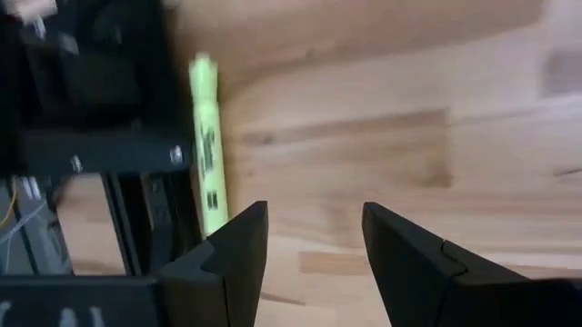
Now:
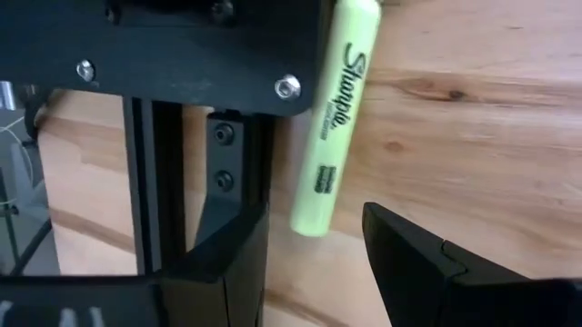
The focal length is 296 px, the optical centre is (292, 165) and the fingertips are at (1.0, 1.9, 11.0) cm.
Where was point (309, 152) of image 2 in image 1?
[201, 188]
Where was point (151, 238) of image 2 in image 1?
[132, 260]
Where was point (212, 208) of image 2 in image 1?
[160, 232]
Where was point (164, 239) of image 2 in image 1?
[140, 261]
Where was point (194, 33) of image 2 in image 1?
[126, 134]
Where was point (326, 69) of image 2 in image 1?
[196, 142]
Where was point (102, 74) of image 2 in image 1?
[85, 161]
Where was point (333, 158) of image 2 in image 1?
[212, 189]
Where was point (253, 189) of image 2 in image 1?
[178, 214]
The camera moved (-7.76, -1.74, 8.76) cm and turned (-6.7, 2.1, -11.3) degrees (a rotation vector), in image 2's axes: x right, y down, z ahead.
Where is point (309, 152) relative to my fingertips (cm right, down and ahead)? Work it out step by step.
Match in image 1: (201, 188)
Lens distortion: small
Without the rotation = (201, 188) rotated by (6.7, -2.1, 11.3) degrees = (190, 134)
Disparity in x = 190 - 309 = -119 px
Pixels from centre = 190 - 292 = -102 px
Depth = (focal length · move right - pixels from centre · move ahead) / disparity = (296 · (-7.76) - (-102) · 8.76) / (-119) = (-2296.96 - (-893.52)) / (-119) = -1403.44 / (-119) = 11.8 cm
Right of the camera = (x - centre x) · depth / focal length = (309 - 292) · 11.8 / 296 = 0.7 cm
Down from the camera = (y - centre y) · depth / focal length = (152 - 165) · 11.8 / 296 = -0.5 cm
From the fingertips = (right, down, depth) - fingertips = (0.7, -0.5, 11.8) - (1.0, 1.9, 11.0) = (-0.3, -2.4, 0.8) cm
Is that point where the fingertips would close? no
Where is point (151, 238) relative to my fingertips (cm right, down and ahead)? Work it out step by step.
Match in image 1: (132, 260)
Lens distortion: small
Without the rotation = (132, 260) rotated by (6.7, -2.1, 11.3) degrees = (110, 191)
Disparity in y = 191 - 238 = -47 px
Pixels from centre = 191 - 165 = 26 px
Depth = (focal length · move down - pixels from centre · move ahead) / disparity = (296 · (-1.74) - 26 · 8.76) / (-47) = (-515.04 - 227.76) / (-47) = -742.8 / (-47) = 15.8 cm
Right of the camera = (x - centre x) · depth / focal length = (151 - 292) · 15.8 / 296 = -7.5 cm
Down from the camera = (y - centre y) · depth / focal length = (238 - 165) · 15.8 / 296 = 3.9 cm
From the fingertips = (right, down, depth) - fingertips = (-7.5, 3.9, 15.8) - (1.0, 1.9, 11.0) = (-8.5, 2.0, 4.8) cm
Is that point where the fingertips would close? no
